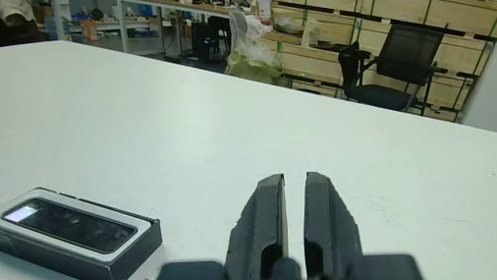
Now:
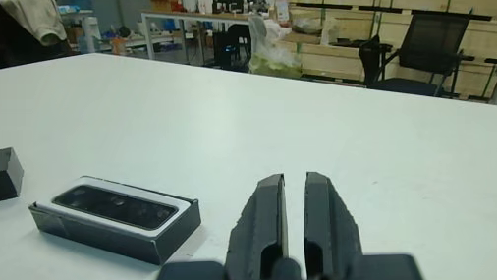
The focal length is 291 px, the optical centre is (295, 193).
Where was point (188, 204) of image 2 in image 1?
[148, 225]
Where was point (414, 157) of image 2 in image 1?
[380, 178]
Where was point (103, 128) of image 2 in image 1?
[64, 129]
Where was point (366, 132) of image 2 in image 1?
[337, 148]
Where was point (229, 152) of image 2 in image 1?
[197, 164]
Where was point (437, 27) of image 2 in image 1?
[414, 38]
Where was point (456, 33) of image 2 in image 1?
[431, 46]
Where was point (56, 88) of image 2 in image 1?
[16, 81]
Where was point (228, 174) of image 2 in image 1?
[195, 188]
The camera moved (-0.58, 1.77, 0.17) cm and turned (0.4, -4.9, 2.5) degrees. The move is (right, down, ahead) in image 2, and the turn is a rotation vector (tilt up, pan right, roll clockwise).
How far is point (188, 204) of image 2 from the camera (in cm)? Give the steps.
In image 1: (148, 225)
Lens distortion: small
With the camera's turn undone = (148, 225) rotated by (-0.4, 4.9, -2.5) degrees = (179, 231)
Shift in y = 231 - 204 = 27 px
Pixels from centre = 231 - 193 = 38 px
Depth = (focal length * move down - pixels from centre * move ahead) / shift = (291 * 1.77 - 38 * 0.17) / 27 = (515.07 - 6.46) / 27 = 508.61 / 27 = 18.8 cm
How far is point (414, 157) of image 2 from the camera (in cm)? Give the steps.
In image 1: (380, 178)
Lens distortion: small
With the camera's turn undone = (380, 178) rotated by (-0.4, 4.9, -2.5) degrees = (407, 175)
Shift in y = 175 - 157 = 18 px
Pixels from centre = 175 - 193 = -18 px
Depth = (focal length * move down - pixels from centre * move ahead) / shift = (291 * 1.77 - (-18) * 0.17) / 18 = (515.07 - (-3.06)) / 18 = 518.13 / 18 = 28.8 cm
